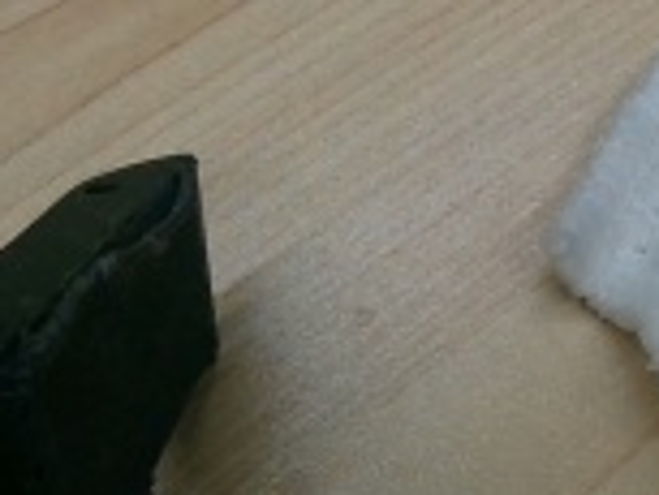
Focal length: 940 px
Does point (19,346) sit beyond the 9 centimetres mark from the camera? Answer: nope
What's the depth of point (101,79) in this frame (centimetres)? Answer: 12.2 centimetres
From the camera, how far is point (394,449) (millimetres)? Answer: 98 millimetres
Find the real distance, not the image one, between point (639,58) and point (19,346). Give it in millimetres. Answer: 84 millimetres
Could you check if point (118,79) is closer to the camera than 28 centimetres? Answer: yep
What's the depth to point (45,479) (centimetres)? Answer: 6.9 centimetres
